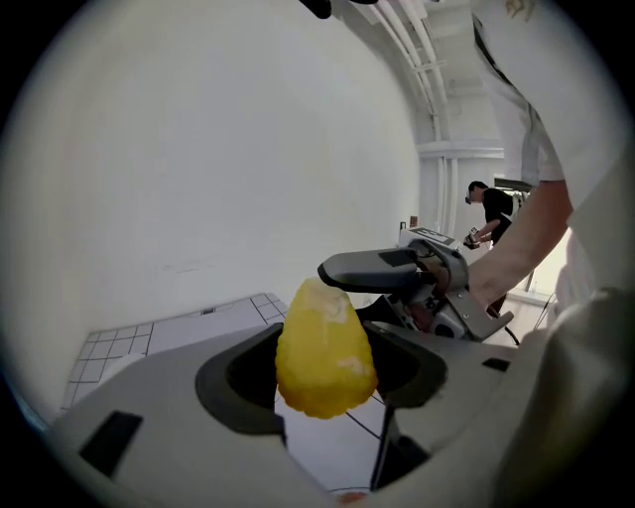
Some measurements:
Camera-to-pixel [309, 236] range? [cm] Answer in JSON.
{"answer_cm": 59.3}
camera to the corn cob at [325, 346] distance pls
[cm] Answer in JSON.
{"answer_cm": 7.4}
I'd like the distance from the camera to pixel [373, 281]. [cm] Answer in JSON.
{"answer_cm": 10.8}
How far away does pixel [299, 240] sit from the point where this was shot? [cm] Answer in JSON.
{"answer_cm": 56.4}
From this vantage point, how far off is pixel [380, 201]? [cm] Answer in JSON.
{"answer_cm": 96.9}
